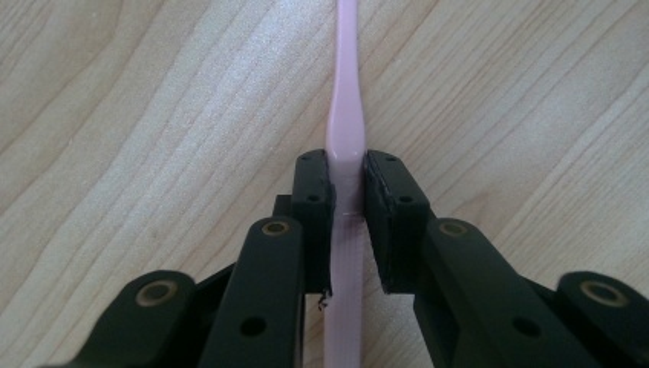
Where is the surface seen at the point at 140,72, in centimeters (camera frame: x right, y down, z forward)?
(-5.8, -3.5, 10.4)

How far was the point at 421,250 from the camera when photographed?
0.079 meters

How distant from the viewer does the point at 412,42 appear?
106 millimetres

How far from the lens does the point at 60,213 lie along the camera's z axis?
0.360 feet

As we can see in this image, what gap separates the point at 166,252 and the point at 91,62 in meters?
0.065

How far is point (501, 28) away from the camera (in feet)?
0.350

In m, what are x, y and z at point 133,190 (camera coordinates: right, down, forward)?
(-0.063, 0.002, 0.110)

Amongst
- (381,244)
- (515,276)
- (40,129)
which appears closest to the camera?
(515,276)

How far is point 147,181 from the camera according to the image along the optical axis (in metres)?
0.109

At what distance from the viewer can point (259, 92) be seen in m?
0.107

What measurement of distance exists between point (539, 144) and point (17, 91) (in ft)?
0.559

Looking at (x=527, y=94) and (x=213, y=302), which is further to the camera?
(x=527, y=94)

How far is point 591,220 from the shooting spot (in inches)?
4.66

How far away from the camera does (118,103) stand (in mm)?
105

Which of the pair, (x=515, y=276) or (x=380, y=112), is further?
(x=380, y=112)

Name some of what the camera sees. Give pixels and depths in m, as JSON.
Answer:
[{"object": "slim pink toothbrush", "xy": [346, 144], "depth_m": 0.095}]

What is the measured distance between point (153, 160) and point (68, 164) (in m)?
0.028
